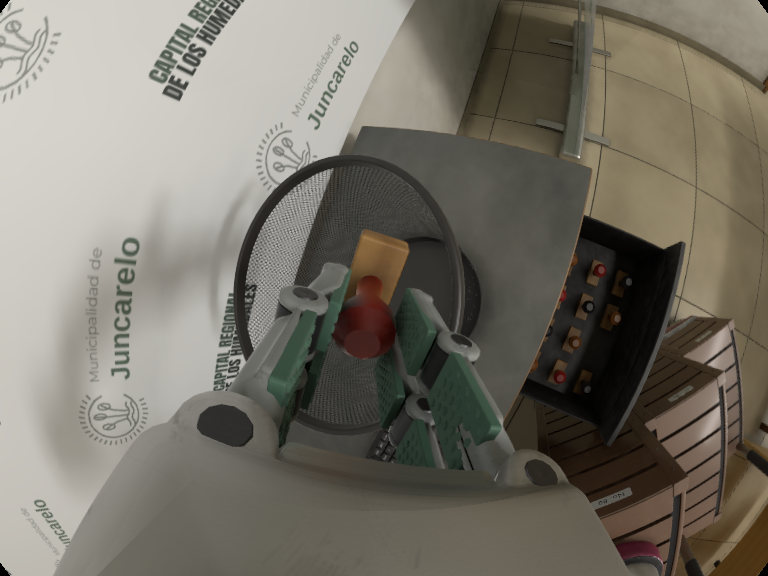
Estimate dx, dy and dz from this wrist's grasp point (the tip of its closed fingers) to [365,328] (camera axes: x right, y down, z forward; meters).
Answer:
(0.002, -0.006, -0.008)

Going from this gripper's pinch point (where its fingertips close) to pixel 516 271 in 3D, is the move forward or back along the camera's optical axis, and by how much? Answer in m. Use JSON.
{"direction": "forward", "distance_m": 0.302}

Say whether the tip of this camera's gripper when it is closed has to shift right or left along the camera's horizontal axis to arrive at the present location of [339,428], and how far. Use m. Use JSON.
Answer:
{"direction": "left", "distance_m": 0.030}

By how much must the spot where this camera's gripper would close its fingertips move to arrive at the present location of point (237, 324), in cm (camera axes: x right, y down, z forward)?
(-15.9, 1.9, 17.0)

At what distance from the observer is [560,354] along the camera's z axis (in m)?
0.592

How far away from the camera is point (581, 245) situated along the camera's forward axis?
0.580 m

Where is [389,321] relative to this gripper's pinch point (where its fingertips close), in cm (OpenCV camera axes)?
(1.2, -0.9, -0.2)

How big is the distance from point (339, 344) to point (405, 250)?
0.224ft

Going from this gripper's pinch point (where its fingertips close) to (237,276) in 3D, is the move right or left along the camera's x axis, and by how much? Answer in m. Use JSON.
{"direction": "left", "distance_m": 0.161}

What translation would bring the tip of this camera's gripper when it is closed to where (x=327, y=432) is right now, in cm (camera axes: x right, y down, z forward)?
(-4.1, 10.6, 10.3)

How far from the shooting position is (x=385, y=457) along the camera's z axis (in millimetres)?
489

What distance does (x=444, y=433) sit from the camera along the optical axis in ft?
0.236

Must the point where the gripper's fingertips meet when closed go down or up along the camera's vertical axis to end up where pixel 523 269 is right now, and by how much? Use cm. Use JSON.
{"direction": "up", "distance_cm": 5.3}

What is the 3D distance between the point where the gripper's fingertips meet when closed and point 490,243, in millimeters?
387

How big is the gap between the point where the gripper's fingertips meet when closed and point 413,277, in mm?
388

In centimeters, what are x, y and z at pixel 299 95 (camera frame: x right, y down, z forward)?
(-15.8, -36.1, 43.3)

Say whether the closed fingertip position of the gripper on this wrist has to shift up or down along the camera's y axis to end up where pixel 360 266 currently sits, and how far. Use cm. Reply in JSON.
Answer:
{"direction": "up", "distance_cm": 3.6}

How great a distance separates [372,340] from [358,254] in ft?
0.203

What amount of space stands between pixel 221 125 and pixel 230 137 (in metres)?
0.027

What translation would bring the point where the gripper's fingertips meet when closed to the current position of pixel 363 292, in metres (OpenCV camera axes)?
(-0.001, -0.021, 0.023)
